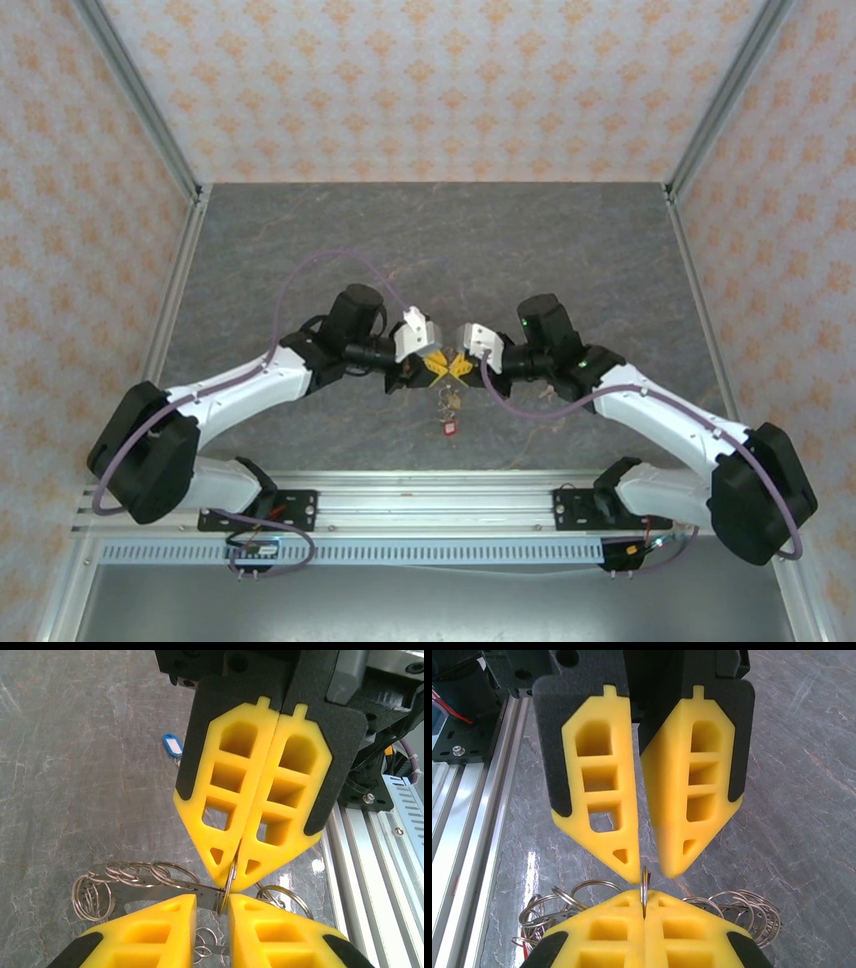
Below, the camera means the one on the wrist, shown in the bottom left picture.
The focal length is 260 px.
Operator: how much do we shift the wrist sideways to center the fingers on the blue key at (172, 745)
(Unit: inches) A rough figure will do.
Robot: Left by 2 inches.
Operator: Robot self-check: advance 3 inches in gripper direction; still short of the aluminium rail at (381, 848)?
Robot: Yep.
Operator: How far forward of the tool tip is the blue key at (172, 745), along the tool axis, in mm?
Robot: Approx. 283 millimetres.
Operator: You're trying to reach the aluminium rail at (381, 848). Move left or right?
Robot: Right.
